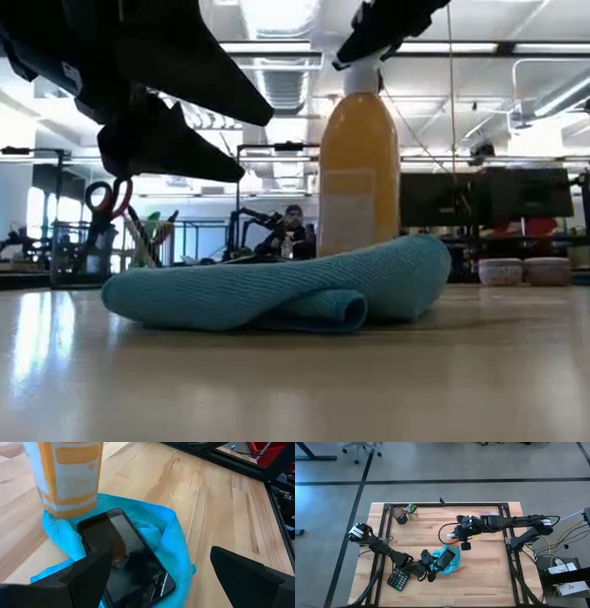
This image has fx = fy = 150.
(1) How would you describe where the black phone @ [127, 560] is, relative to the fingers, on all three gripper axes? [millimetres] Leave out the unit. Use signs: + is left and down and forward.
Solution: [+37, +48, +64]
